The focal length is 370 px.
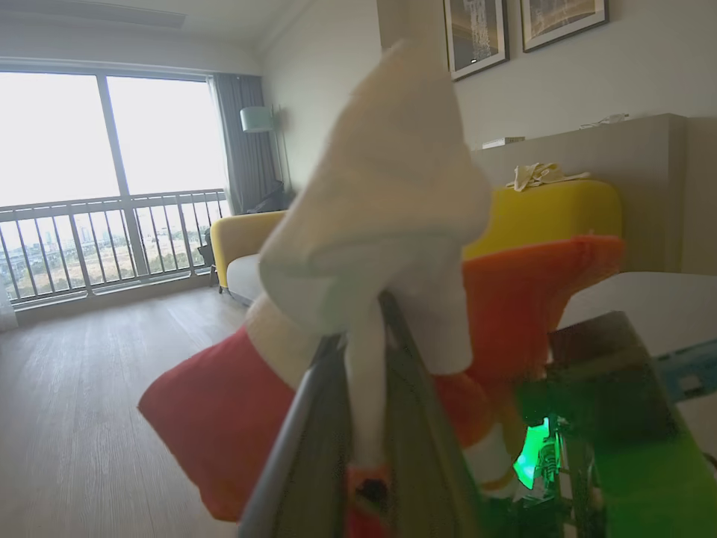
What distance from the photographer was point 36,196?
9.375 feet

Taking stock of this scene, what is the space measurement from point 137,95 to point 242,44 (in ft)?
3.310

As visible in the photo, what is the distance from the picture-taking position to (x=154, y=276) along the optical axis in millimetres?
3373

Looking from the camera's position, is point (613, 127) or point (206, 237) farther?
point (206, 237)

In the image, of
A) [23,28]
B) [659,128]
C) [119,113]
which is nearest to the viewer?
[659,128]

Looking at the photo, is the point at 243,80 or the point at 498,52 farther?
the point at 243,80

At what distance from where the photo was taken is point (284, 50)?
3155mm

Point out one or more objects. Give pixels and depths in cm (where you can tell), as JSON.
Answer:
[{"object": "white fabric", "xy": [386, 202]}, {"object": "balcony window", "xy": [80, 178]}, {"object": "yellow sofa", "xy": [544, 209], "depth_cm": 129.0}]

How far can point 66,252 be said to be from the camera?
9.895 feet

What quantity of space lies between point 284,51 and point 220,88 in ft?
2.242

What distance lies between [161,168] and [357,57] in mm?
2014

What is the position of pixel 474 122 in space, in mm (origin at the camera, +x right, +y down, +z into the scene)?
(686, -872, 2119)

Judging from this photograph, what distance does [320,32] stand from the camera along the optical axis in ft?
8.862

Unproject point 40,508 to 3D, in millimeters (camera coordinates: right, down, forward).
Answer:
(-814, 614, 938)

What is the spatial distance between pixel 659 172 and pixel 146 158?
11.782ft

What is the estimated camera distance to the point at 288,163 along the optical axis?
352.4 centimetres

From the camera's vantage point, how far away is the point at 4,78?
263.8 cm

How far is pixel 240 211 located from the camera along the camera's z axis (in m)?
3.578
